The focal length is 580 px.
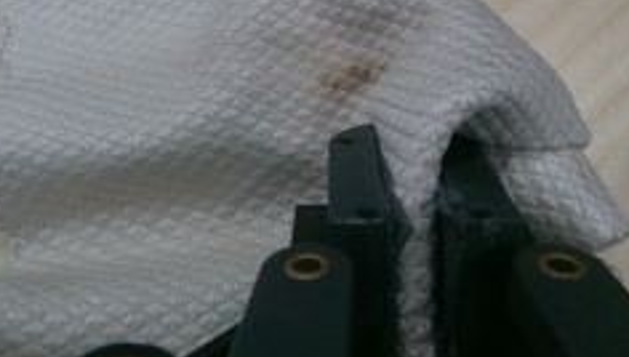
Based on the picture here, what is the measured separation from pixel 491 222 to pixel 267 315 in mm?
32

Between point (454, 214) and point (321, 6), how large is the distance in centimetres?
5.5

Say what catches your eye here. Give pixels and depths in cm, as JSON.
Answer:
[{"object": "white waffle-weave cloth", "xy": [187, 121], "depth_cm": 10.1}]

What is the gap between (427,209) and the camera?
8.7cm

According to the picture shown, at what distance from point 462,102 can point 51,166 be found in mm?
70

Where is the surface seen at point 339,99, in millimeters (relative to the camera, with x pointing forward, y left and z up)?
(112, -5, 15)

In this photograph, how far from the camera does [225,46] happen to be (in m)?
0.114

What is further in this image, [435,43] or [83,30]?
[83,30]

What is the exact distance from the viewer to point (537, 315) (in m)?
0.063

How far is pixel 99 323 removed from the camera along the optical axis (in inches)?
3.49

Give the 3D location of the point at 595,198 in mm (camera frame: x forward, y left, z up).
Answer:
(91, -46, -3)

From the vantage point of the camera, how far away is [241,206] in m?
0.108

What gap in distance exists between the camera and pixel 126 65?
0.398 feet

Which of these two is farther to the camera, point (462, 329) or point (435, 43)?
point (435, 43)

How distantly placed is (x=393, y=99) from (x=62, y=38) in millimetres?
79

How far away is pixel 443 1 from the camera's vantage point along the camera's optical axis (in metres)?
0.102

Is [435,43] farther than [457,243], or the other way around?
[435,43]

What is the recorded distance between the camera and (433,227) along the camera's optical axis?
0.283 feet
